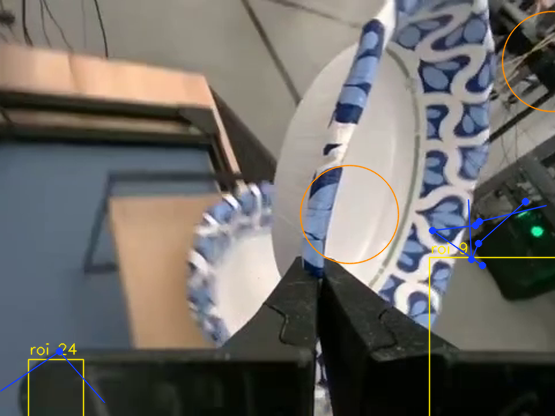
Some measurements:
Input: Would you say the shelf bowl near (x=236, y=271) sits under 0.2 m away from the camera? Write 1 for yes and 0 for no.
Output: 0
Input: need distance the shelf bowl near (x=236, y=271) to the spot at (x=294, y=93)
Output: 2.20 m
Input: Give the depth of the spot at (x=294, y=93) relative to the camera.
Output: 2.34 m
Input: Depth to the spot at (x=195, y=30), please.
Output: 2.20 m
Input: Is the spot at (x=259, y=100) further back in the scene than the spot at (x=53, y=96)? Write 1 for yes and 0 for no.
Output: 1
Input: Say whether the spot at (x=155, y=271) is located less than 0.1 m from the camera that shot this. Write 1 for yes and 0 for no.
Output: 0
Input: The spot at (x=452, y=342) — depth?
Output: 1.94 m
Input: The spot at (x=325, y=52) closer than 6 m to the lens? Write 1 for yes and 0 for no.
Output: 1
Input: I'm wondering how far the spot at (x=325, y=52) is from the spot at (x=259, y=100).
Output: 1.08 m
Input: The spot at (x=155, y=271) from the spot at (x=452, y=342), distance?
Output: 2.03 m
